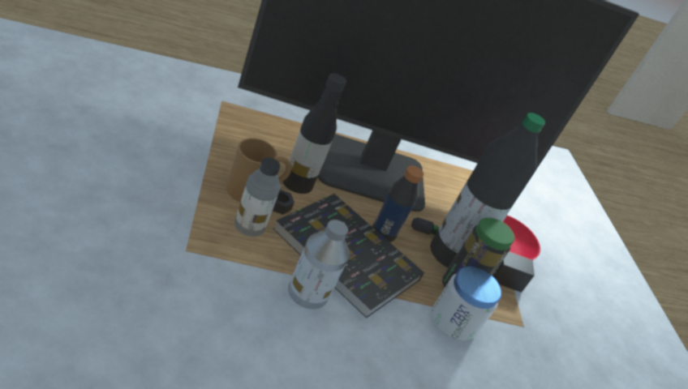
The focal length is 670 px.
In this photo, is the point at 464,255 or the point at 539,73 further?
the point at 539,73

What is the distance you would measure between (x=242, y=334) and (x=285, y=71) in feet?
1.618

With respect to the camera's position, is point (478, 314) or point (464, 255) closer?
point (478, 314)

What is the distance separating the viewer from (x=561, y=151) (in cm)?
168.4

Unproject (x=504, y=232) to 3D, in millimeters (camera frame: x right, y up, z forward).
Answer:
(258, -61, 1081)

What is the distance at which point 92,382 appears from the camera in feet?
2.669

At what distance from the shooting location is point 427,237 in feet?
4.086

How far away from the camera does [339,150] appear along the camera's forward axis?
4.409 feet

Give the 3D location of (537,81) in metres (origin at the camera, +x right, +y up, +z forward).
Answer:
(0.344, 0.201, 1.192)

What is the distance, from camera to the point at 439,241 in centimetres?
119.4

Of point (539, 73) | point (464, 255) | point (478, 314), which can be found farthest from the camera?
point (539, 73)

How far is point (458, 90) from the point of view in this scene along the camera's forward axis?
1.210 metres

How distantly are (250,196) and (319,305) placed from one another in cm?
20.0

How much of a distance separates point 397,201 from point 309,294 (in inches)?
9.58

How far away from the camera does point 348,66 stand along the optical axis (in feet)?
3.905

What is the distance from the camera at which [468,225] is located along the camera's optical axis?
113.7 centimetres

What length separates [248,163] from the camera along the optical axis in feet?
3.589

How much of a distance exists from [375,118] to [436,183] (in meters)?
0.223

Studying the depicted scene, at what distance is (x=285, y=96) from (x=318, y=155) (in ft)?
0.484

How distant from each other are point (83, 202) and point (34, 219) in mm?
79

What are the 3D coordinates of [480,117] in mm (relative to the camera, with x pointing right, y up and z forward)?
(254, 142, 1244)

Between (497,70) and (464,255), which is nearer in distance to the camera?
(464,255)

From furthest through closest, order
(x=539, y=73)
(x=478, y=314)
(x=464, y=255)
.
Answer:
(x=539, y=73) > (x=464, y=255) > (x=478, y=314)
